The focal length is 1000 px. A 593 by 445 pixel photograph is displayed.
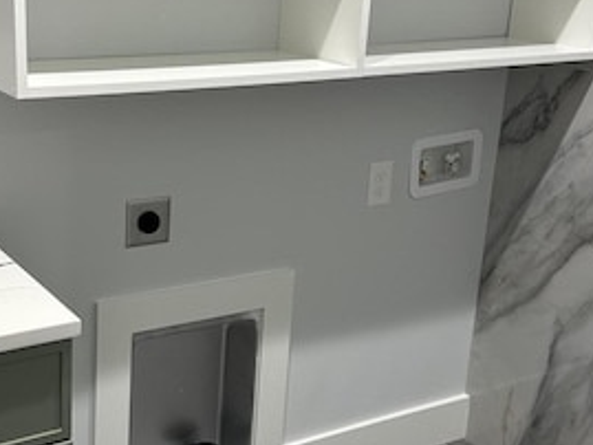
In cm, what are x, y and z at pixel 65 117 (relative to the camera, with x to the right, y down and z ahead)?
(-49, -22, 208)

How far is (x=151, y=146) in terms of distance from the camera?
7.28 ft

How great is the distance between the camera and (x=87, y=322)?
225 centimetres

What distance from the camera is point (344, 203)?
8.53 ft

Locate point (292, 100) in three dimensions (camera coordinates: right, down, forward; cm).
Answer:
(-1, -29, 240)

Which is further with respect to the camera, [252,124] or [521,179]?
[521,179]

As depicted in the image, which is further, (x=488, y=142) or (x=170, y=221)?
(x=488, y=142)

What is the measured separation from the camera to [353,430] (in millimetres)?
2839

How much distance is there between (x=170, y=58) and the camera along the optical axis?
6.99 ft

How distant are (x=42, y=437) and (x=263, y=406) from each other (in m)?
1.05

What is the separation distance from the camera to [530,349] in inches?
113

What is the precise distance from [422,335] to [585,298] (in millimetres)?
473

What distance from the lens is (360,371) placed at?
9.23 feet

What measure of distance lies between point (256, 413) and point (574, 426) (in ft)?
2.81

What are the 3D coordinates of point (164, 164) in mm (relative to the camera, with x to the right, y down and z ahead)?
(-301, -133, 2252)

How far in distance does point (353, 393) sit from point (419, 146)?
71 centimetres

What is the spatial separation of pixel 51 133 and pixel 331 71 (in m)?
0.60

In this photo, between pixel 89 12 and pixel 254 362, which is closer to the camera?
pixel 89 12

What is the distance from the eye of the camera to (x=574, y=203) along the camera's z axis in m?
2.67

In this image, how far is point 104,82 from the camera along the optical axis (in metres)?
1.78

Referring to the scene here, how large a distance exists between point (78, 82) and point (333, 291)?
1122 millimetres
